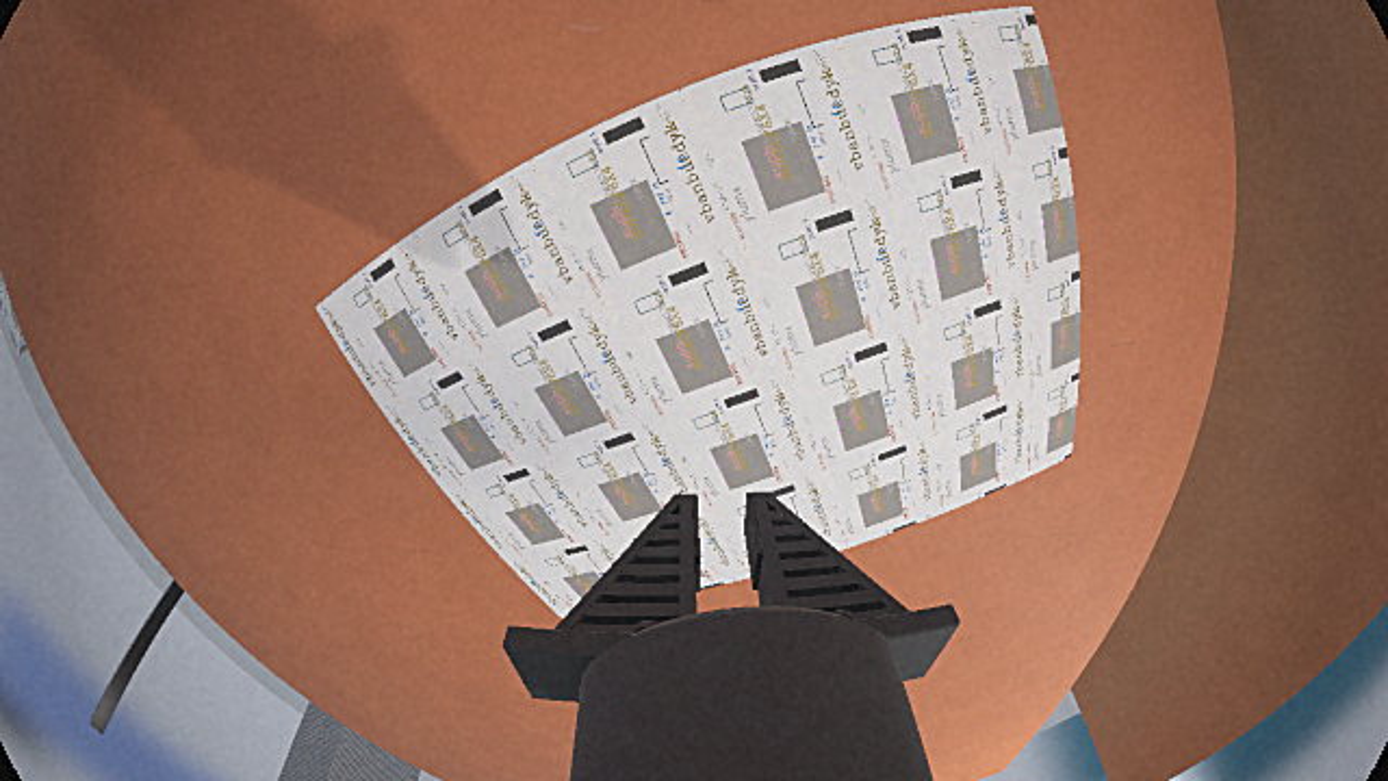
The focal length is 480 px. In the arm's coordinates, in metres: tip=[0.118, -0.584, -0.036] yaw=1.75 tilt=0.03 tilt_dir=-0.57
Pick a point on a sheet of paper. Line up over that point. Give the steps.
Sheet of paper: pixel (747, 306)
Where the gripper would land: (713, 407)
Offset right in the image ≈ 0.010 m
Offset up in the image ≈ 0.040 m
Image right, in the arm's axes = (cos(yaw), sin(yaw)) = (cos(1.75), sin(1.75)) = (-0.178, 0.984)
Image up, in the arm's axes = (-sin(yaw), cos(yaw)) = (-0.984, -0.178)
Move = offset right * image right + offset up * image up = 0.010 * (-0.178, 0.984) + 0.040 * (-0.984, -0.178) = (-0.041, 0.003) m
New position = tip + move = (0.118, -0.584) + (-0.041, 0.003) = (0.077, -0.581) m
Length of the move = sqrt((-0.041)^2 + 0.003^2) = 0.041 m
Lined up already (within 0.02 m)? 0.041 >= 0.02, so no
